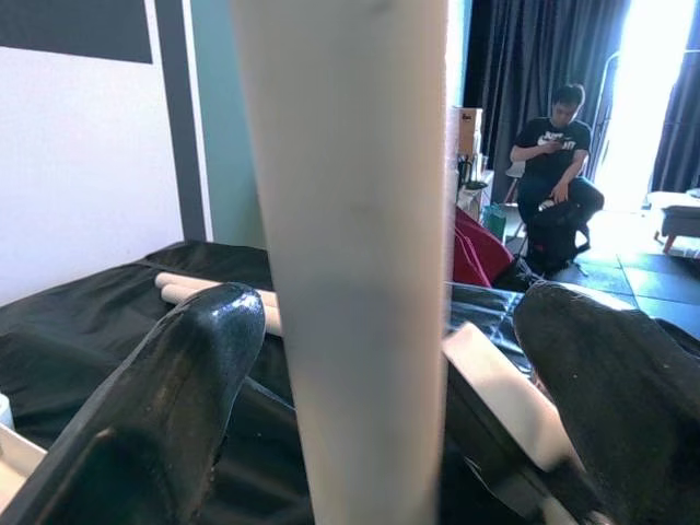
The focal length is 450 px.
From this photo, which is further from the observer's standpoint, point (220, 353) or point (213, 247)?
point (213, 247)

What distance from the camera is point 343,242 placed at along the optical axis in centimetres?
7.4

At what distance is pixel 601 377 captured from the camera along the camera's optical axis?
74mm

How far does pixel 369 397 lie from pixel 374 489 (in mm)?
27

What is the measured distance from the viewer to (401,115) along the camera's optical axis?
6.6cm

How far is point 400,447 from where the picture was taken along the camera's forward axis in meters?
0.093

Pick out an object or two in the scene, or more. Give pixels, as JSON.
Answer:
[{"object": "person", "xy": [557, 164]}]

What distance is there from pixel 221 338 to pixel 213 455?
0.064ft

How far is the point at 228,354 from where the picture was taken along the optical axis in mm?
80

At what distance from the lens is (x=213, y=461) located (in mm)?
77

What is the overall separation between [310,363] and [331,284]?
0.020 meters

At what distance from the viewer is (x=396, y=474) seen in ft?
0.317

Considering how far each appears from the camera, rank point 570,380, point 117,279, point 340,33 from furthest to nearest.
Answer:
1. point 117,279
2. point 570,380
3. point 340,33

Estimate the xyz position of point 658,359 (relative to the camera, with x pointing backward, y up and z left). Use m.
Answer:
(-0.065, -0.015, -0.045)

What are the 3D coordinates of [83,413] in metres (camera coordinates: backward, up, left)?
(-0.060, -0.021, 0.037)

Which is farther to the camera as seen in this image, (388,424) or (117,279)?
(117,279)

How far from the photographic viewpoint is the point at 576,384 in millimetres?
81

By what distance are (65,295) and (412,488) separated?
0.766 m
